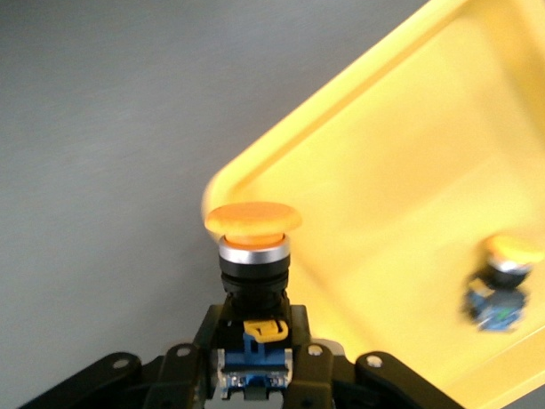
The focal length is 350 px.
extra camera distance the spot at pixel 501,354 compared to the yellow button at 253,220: 201 mm
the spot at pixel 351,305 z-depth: 311 mm
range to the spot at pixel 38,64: 244 mm
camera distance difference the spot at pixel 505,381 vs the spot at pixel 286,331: 196 mm
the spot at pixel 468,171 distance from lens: 278 mm
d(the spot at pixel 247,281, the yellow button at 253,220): 23 mm
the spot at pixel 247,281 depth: 131 mm
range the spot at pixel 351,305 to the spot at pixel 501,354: 164 mm
